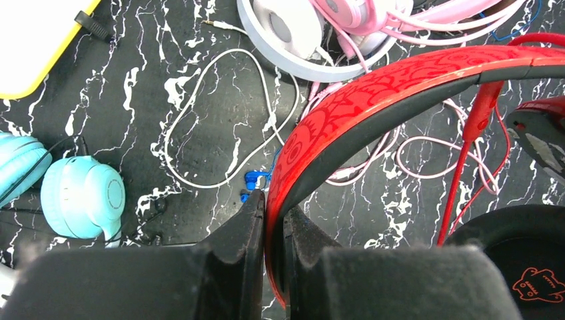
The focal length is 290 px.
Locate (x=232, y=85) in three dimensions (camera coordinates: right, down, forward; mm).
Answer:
(-57, -98, 367)

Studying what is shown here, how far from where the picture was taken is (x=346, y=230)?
1.362 ft

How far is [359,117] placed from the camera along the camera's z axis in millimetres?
91

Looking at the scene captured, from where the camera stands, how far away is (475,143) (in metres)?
0.43

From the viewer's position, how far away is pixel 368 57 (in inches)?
13.62

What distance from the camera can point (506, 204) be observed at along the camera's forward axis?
45.7 cm

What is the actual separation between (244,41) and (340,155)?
0.31m

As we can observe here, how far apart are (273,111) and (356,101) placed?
0.29 meters

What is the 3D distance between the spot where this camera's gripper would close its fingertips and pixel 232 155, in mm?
236

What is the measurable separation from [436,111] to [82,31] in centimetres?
47.6

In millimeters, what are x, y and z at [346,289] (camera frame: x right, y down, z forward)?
(7, 14, 31)

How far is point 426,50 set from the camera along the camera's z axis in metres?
0.41

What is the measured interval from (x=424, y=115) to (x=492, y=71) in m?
0.36

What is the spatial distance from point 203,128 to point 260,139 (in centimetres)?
7.4

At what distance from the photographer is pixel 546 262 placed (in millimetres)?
144

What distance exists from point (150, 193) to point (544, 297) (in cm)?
36.9

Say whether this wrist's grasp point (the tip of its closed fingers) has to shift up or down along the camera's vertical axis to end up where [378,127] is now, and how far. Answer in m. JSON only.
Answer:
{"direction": "up", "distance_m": 0.029}

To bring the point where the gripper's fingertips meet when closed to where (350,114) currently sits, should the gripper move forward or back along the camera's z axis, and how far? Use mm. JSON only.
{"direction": "back", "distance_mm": 56}

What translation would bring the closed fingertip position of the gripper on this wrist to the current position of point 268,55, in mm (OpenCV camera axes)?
(-8, -139, 176)

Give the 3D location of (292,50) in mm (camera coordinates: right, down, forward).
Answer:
(17, -126, 322)

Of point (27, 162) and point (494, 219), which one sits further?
point (27, 162)

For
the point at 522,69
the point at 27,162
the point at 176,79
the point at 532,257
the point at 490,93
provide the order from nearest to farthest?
the point at 522,69 < the point at 490,93 < the point at 532,257 < the point at 27,162 < the point at 176,79

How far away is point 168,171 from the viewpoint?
0.36 m

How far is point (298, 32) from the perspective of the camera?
0.31 m

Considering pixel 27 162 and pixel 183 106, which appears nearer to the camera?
pixel 27 162

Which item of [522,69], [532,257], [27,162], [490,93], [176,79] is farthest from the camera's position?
[176,79]

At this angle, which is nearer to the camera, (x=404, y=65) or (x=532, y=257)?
(x=404, y=65)
